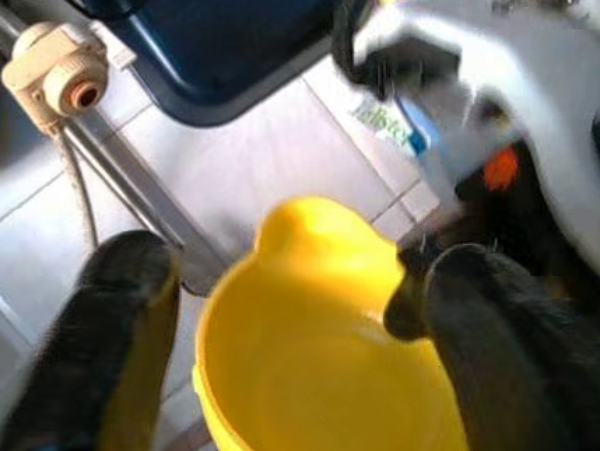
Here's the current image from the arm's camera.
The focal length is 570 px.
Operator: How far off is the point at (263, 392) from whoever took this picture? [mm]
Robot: Around 228 mm
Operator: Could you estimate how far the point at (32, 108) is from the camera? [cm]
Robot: Around 36.2 cm
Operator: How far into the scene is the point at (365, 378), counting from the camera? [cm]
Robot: Around 23.7 cm
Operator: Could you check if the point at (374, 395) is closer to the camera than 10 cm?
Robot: No
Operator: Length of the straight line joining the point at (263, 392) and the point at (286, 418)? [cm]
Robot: Around 1.3 cm
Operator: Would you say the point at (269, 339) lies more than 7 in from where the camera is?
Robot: Yes
